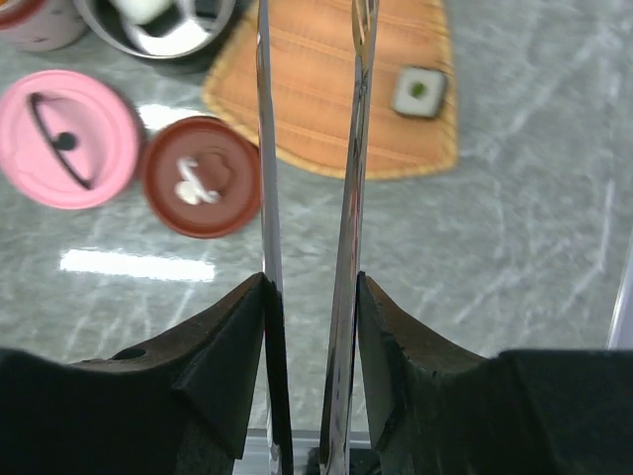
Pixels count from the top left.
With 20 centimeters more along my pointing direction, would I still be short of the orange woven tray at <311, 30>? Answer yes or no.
yes
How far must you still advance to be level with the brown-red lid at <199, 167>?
approx. 19.5 centimeters
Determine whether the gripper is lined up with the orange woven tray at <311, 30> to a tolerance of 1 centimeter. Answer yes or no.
no
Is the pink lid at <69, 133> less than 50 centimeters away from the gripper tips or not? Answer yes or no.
yes
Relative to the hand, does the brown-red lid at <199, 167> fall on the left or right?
left
